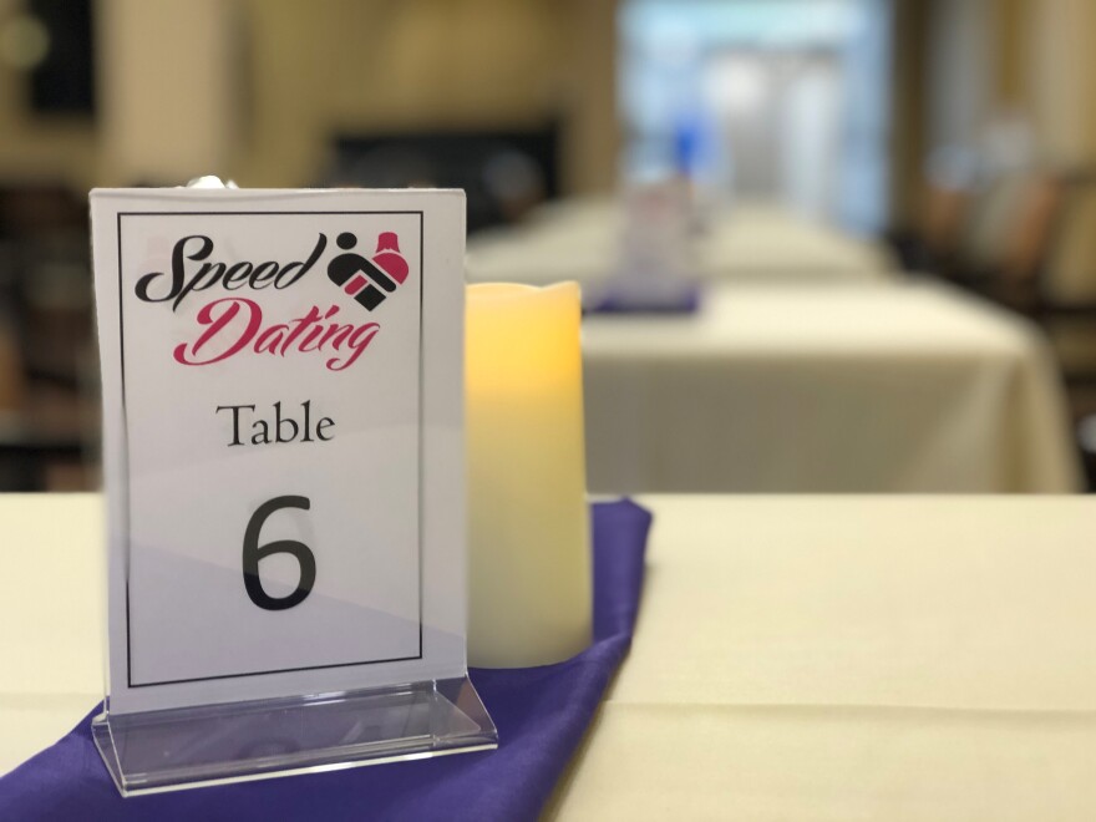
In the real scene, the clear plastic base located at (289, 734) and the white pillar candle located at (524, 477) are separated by 14 cm, point to point.
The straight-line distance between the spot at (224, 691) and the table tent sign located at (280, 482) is 8 cm.
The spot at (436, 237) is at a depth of 70 cm.
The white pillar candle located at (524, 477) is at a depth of 77 cm.
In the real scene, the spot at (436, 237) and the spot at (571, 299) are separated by 9 cm, point to point.
